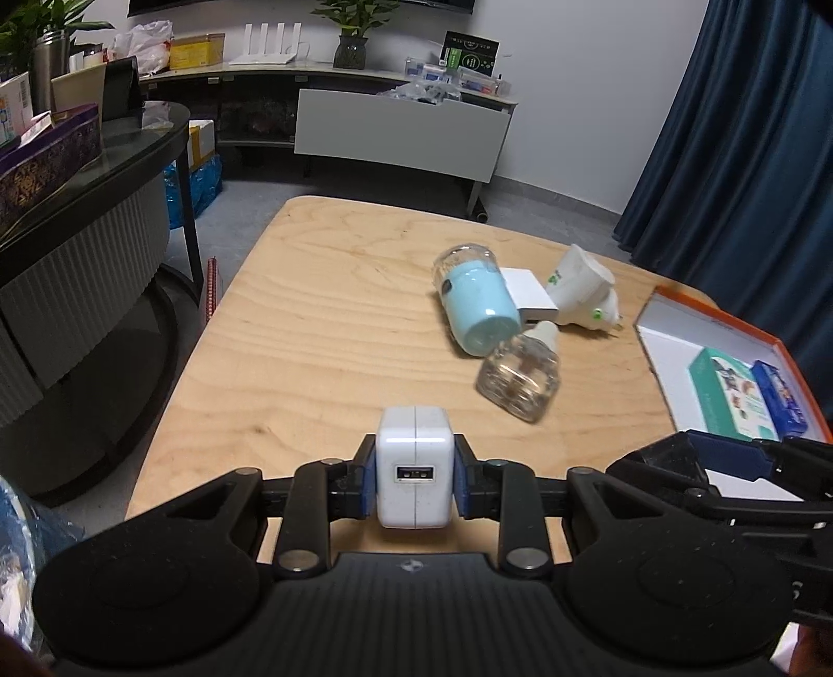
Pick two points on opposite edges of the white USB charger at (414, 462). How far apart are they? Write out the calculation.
True size ≈ 4.6 cm
Edges: (414, 406), (414, 528)
Size in pixels = 528 − 406 = 122 px
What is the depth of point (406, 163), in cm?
102.8
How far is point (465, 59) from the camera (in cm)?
107.0
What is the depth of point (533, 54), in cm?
109.6
